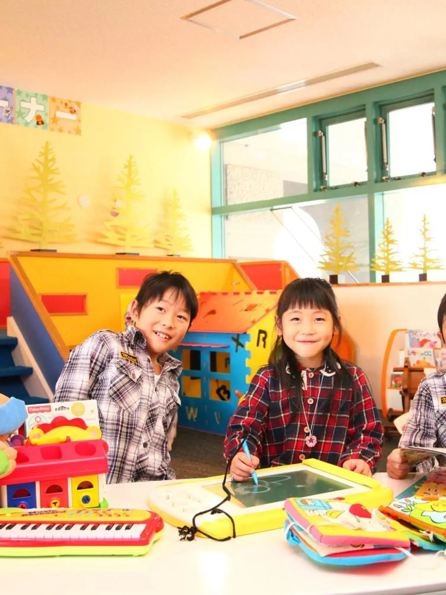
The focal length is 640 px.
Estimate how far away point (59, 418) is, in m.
1.206
